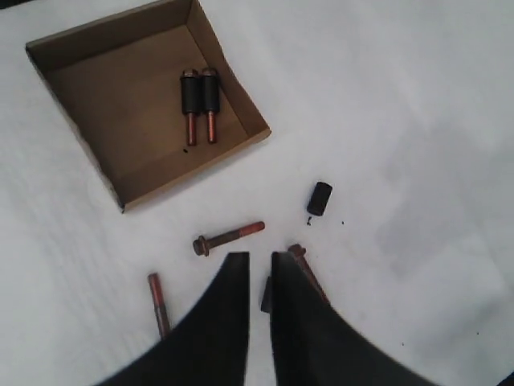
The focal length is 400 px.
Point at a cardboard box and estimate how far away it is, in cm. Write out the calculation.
Location: (113, 121)
Edge pixels: (106, 17), (195, 175)
Span in the image = sqrt((195 - 106)^2 + (175 - 17)^2) = 181 px
True span: about 15.8 cm
Distance = focal length * true span / span in the image = 400 * 15.8 / 181 = 34.9 cm
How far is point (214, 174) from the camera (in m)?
0.408
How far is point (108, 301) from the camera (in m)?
0.357
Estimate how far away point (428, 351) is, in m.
0.453
